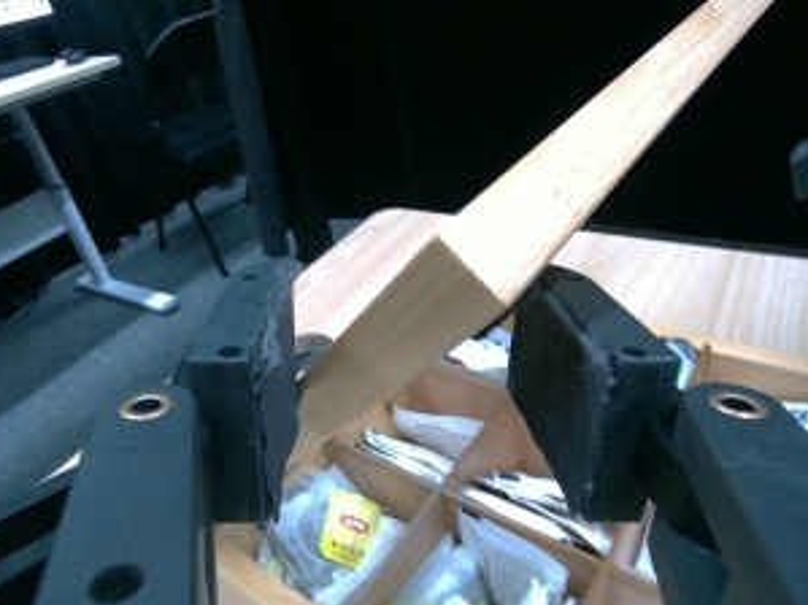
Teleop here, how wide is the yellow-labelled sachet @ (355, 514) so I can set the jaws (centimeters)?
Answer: about 2.2 cm
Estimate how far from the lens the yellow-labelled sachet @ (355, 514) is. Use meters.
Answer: about 0.271 m
